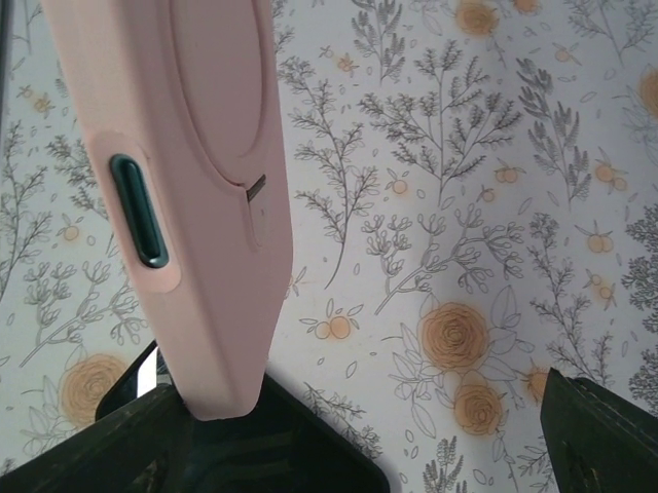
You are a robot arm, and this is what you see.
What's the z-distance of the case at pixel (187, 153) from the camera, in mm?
75 mm
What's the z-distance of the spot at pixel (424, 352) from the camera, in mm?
245 mm
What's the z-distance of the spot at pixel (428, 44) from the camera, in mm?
298 mm
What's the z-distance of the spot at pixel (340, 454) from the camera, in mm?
227 mm
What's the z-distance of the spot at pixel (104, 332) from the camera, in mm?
264 mm
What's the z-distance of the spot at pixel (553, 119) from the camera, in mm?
276 mm
